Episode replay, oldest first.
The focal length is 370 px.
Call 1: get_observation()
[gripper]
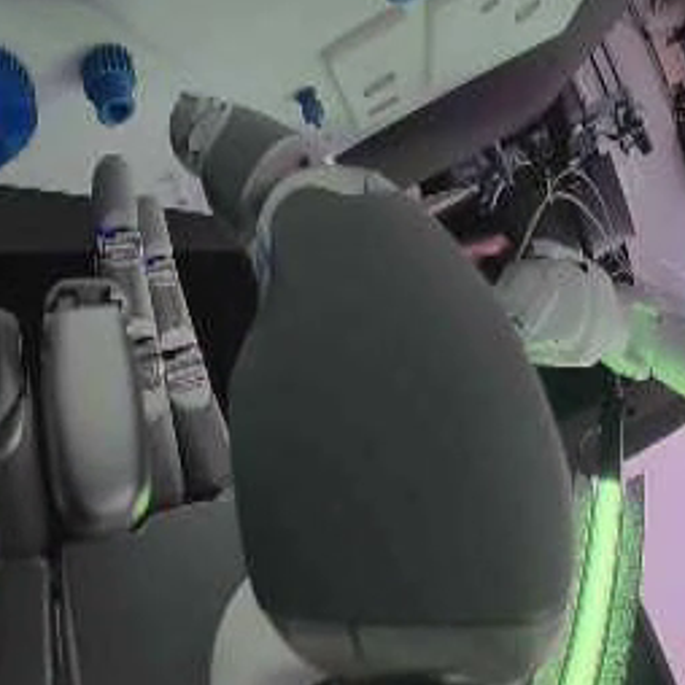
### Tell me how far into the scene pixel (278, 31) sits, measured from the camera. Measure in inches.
That's 5.5 inches.

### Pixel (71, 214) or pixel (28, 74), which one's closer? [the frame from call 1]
Pixel (28, 74) is closer to the camera.

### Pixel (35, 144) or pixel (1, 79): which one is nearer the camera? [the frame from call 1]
Pixel (1, 79), I think.

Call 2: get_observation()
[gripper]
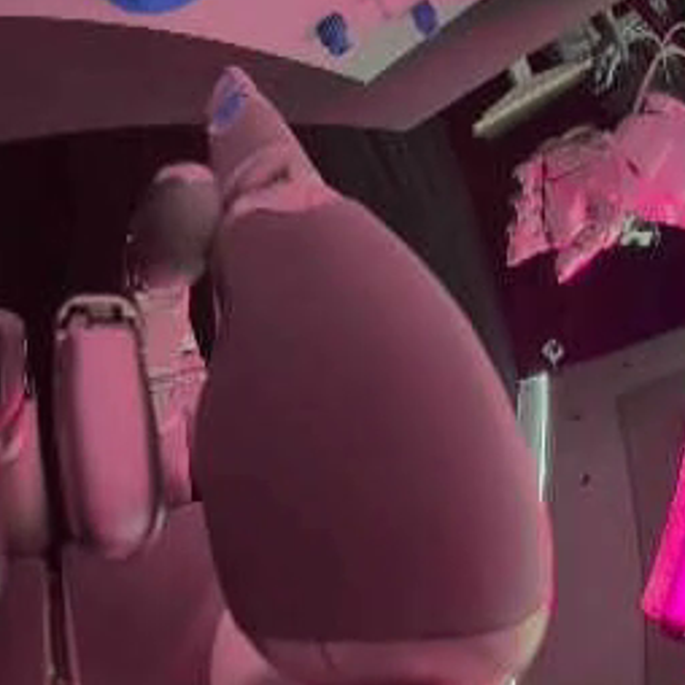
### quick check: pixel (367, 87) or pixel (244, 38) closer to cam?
Pixel (244, 38) is the nearer one.

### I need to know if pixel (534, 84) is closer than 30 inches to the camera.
No

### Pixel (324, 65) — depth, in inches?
Looks like 11.5 inches.

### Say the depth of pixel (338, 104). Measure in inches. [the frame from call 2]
16.6 inches, roughly.

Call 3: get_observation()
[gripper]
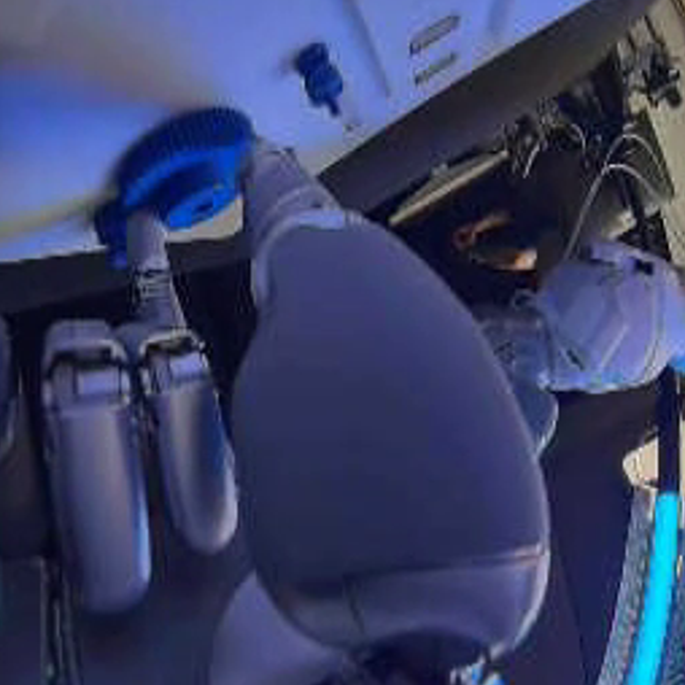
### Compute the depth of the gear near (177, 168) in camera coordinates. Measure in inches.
Approximately 4.5 inches.

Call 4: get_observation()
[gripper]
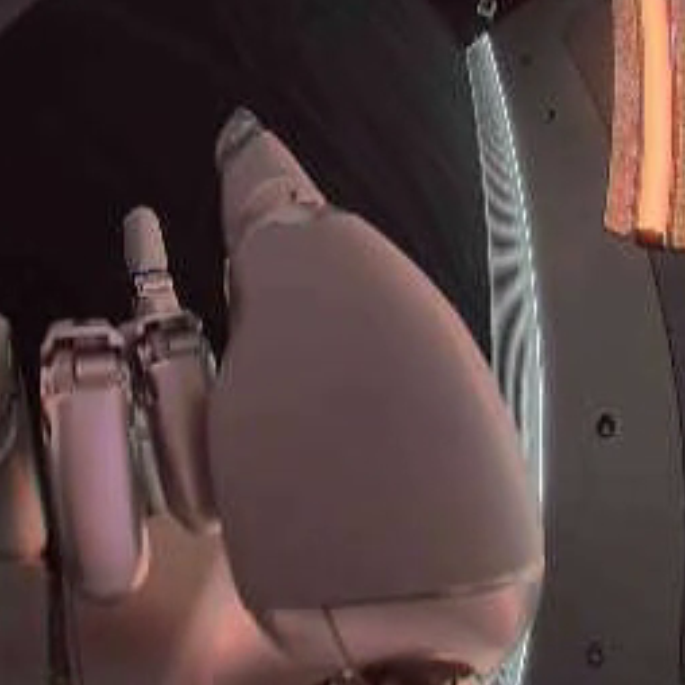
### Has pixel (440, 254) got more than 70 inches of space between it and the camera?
No

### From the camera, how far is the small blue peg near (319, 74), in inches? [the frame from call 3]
Approximately 4.5 inches.

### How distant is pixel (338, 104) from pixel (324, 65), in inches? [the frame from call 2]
The distance is about 5.4 inches.

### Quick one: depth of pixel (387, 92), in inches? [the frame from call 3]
Close to 7.1 inches.

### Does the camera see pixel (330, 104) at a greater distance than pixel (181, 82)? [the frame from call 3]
Yes

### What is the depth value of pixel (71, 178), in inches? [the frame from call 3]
Approximately 3.8 inches.

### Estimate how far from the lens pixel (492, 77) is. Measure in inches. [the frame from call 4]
Maybe 85.3 inches.

